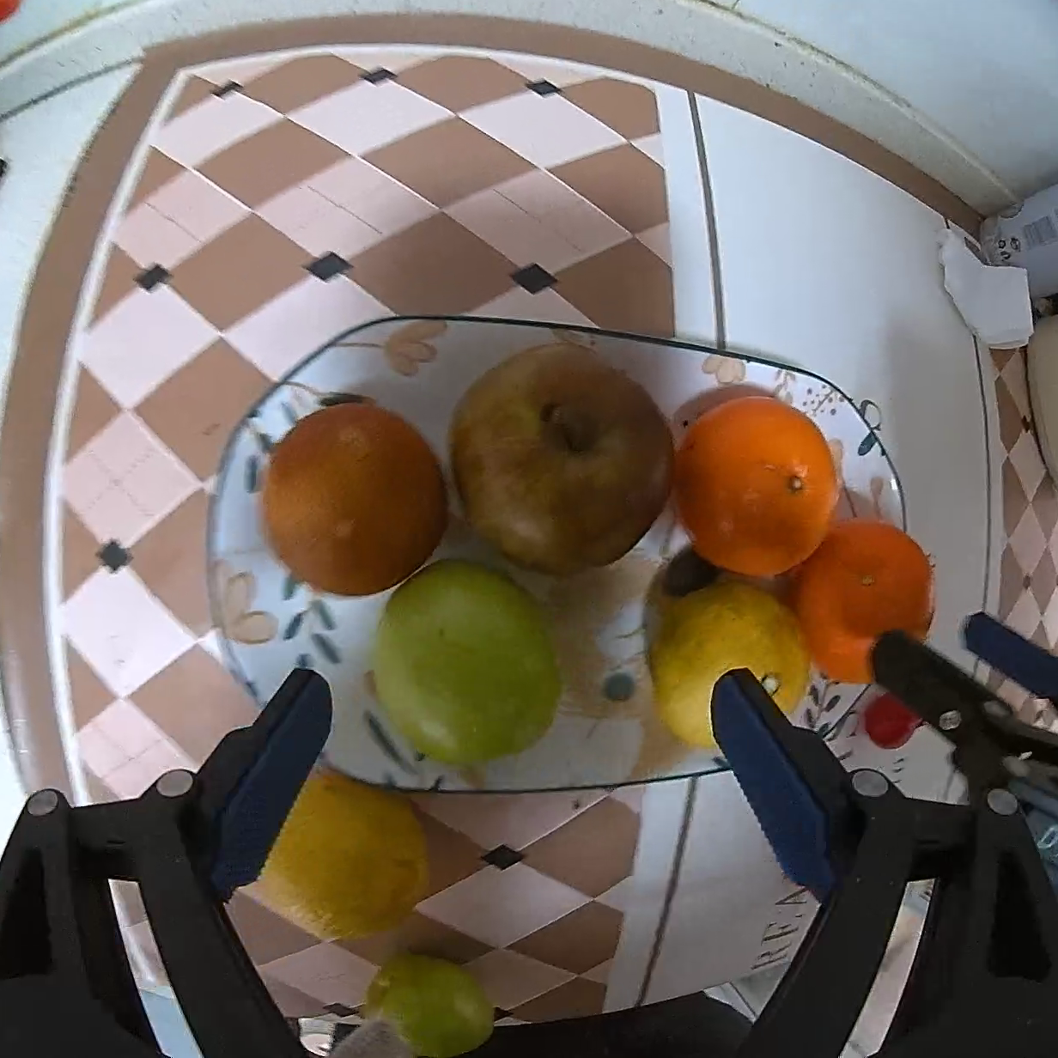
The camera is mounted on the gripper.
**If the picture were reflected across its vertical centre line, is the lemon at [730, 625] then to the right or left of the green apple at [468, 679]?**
left

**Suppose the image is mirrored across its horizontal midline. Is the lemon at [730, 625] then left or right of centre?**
right

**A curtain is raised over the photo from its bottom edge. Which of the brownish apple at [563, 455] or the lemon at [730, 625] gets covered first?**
the lemon

